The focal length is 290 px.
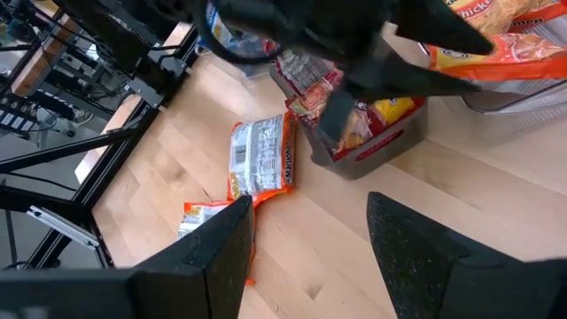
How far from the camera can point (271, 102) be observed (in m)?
0.502

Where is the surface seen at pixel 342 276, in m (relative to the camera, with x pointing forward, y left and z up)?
(0.338, -0.068, -0.139)

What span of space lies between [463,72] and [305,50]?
0.131 metres

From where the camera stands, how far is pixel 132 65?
1.938 feet

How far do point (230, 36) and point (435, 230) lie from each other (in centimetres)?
48.6

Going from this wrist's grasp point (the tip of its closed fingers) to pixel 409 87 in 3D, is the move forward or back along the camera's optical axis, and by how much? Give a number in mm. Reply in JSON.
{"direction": "forward", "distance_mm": 103}

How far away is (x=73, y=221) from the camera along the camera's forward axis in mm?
642

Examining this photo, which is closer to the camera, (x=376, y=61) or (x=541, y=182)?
(x=376, y=61)

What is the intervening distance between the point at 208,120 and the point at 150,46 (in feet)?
0.747

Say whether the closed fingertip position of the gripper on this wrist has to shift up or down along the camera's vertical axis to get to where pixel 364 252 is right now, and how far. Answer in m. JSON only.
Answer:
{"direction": "down", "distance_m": 0.091}

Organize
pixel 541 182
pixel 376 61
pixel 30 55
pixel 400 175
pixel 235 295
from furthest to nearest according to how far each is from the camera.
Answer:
pixel 30 55 > pixel 400 175 > pixel 541 182 > pixel 376 61 > pixel 235 295

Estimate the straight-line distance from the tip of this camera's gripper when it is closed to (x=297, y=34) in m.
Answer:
0.151

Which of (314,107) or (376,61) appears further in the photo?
(314,107)

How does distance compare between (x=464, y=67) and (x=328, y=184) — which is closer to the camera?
(x=464, y=67)

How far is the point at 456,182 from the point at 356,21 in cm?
21.7

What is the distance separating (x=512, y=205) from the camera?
0.928 feet

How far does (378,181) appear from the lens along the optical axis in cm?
35.9

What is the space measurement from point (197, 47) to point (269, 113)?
12.14 inches

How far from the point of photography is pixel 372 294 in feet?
1.035

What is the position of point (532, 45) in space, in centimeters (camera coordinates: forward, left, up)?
(21.6, -18.7, 8.4)

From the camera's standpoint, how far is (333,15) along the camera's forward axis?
0.200 meters

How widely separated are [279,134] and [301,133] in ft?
0.141

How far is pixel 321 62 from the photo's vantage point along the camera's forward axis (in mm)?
394

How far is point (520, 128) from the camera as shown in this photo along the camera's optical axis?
0.995ft

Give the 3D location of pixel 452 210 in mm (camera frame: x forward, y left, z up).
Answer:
(307, -179, -56)

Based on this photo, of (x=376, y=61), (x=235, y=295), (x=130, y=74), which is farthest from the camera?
(x=130, y=74)

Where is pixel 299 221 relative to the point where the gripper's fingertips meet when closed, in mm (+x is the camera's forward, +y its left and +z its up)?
(284, -9, -68)
